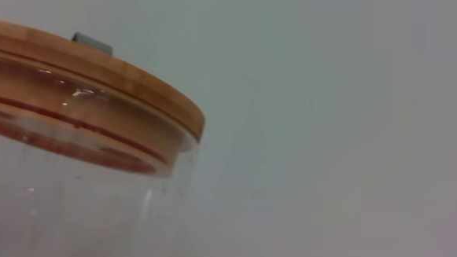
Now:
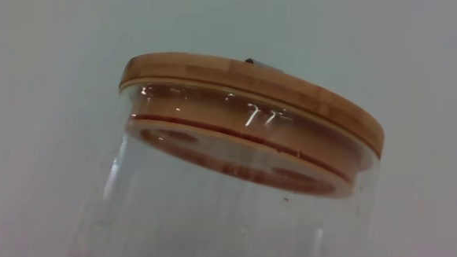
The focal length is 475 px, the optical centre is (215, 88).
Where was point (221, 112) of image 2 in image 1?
[19, 86]
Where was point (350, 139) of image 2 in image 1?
[161, 118]
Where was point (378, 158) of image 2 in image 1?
[197, 141]
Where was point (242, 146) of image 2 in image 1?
[45, 123]
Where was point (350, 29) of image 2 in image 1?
[210, 16]
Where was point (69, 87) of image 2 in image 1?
out of view
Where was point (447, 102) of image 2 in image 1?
[290, 91]
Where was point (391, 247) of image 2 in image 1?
[228, 229]
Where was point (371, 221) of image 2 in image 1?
[213, 204]
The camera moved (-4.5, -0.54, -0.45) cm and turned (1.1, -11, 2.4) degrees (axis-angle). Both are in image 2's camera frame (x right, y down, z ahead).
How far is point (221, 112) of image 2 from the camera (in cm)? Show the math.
In image 1: (19, 86)
Lens distortion: small
With the camera's turn undone = (19, 86) rotated by (-1.1, 11, -2.4) degrees = (119, 101)
Disparity in x = 119 - 221 = -102 px
Pixels from centre = 119 - 215 = -96 px
Depth = (focal length * move right - pixels from centre * move ahead) / disparity = (475 * (-4.5) - (-96) * (-0.45)) / (-102) = (-2137.5 - 43.2) / (-102) = -2180.7 / (-102) = 21.4 cm
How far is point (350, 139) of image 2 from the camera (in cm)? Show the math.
In image 1: (161, 118)
Lens distortion: small
With the camera's turn undone = (161, 118) rotated by (-1.1, 11, -2.4) degrees = (254, 127)
Disparity in x = 254 - 350 = -96 px
Pixels from centre = 254 - 215 = 39 px
Depth = (focal length * move right - pixels from centre * move ahead) / disparity = (475 * (-4.5) - 39 * (-0.45)) / (-96) = (-2137.5 - (-17.55)) / (-96) = -2119.95 / (-96) = 22.1 cm
